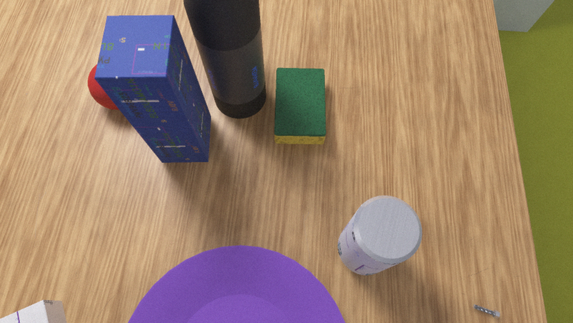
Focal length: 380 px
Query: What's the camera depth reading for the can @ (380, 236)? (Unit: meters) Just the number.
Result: 0.355
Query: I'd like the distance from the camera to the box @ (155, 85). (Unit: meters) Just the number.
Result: 0.340
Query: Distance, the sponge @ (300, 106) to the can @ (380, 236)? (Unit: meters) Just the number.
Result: 0.223
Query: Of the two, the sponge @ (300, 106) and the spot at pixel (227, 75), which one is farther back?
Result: sponge @ (300, 106)
